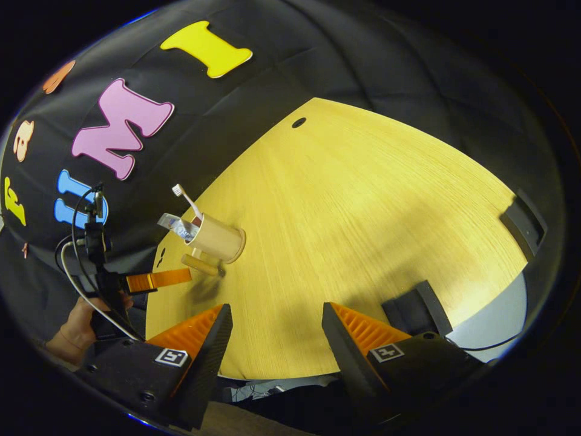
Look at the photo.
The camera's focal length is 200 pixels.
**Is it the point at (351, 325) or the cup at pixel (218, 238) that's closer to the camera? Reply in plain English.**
The point at (351, 325).

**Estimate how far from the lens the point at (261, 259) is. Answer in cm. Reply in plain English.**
33.2cm from the camera.

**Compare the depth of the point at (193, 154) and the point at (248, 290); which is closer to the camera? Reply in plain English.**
The point at (248, 290) is closer.

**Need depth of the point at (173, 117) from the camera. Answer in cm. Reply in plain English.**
I'd say 47.9cm.

